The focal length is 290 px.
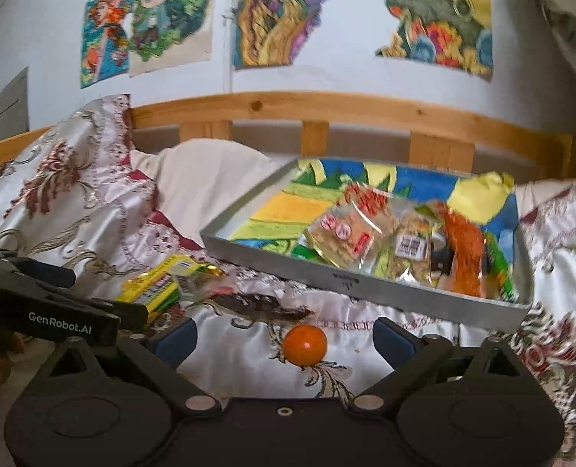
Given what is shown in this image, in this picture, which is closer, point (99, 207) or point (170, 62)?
point (99, 207)

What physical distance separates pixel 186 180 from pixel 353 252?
12.38 inches

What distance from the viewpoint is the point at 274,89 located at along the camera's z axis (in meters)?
0.531

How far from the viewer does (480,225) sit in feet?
1.019

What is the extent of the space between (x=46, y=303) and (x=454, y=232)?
306 mm

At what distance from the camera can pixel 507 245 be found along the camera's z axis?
0.816ft

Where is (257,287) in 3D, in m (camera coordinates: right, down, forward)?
(-0.030, 0.054, 0.281)

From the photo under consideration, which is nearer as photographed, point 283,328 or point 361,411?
point 361,411

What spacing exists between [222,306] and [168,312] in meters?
0.053

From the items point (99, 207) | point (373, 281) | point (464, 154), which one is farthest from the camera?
point (464, 154)

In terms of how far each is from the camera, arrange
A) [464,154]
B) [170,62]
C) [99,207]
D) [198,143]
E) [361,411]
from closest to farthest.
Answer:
[361,411]
[99,207]
[464,154]
[198,143]
[170,62]

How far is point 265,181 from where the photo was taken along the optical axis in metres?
0.439

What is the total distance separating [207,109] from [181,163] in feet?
0.434

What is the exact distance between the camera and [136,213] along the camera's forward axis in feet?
1.191

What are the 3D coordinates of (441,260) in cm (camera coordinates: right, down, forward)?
(14.0, 2.3, 23.4)

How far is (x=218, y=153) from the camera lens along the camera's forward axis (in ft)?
1.608

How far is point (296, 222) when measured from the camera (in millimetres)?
382

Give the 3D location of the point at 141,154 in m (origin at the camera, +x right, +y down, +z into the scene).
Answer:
(-0.285, -0.159, 0.493)

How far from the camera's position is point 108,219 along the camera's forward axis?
12.45 inches

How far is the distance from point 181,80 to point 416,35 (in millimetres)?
513

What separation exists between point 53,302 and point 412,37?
62.3cm

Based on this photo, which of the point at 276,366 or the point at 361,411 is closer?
the point at 361,411

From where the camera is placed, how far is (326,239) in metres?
0.283
